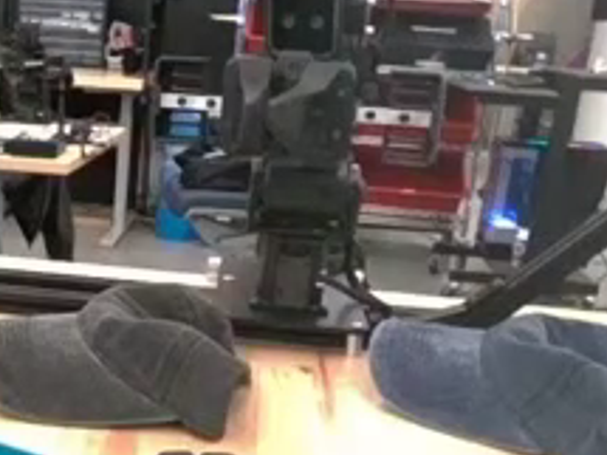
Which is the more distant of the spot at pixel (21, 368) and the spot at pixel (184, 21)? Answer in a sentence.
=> The spot at pixel (184, 21), it's more distant.
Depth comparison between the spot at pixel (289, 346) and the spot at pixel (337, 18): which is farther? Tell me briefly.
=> The spot at pixel (289, 346), I'd say.
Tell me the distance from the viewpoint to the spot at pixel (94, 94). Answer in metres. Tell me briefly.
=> 4.02 meters, roughly.
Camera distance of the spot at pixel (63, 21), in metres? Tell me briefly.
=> Close to 4.22 meters.
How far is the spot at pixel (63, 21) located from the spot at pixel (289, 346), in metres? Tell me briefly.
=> About 3.79 meters apart.
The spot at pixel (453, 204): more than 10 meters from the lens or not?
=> no
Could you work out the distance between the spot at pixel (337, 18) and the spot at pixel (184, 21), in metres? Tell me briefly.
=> About 4.02 meters, straight-line.
